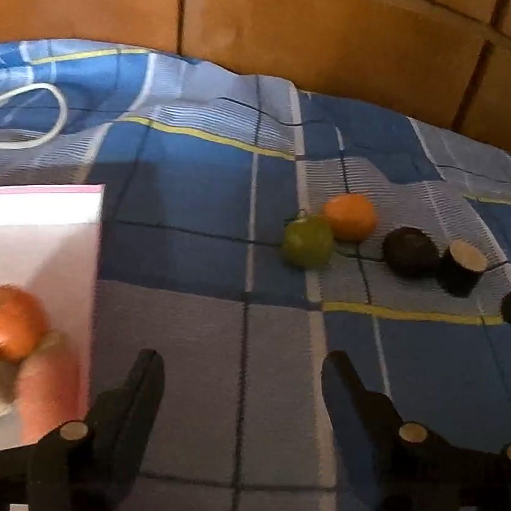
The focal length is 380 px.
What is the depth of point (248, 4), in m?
0.360
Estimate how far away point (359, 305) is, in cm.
22.3
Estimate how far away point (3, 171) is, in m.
0.253
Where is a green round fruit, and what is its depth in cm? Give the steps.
Location: (307, 238)
Edges: (307, 215), (307, 268)
Apparent span = 268 - 215 = 53 px
Physical span ~ 3.3 cm
Depth = focal length * physical span / apparent span = 380 * 3.3 / 53 = 23.7 cm
